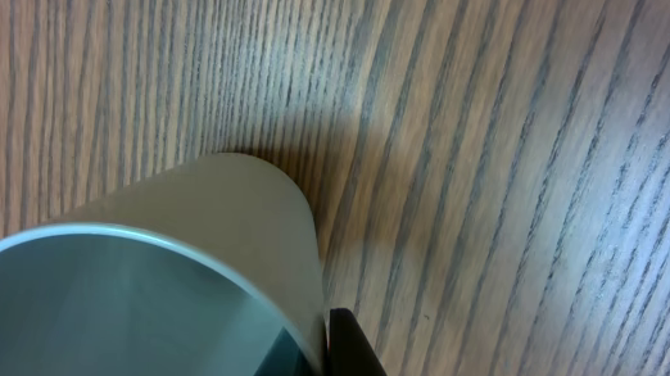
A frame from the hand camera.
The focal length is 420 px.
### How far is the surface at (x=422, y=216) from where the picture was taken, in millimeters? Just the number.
145

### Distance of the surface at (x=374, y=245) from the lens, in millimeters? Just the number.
151

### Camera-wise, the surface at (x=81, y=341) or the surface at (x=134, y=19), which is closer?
surface at (x=81, y=341)

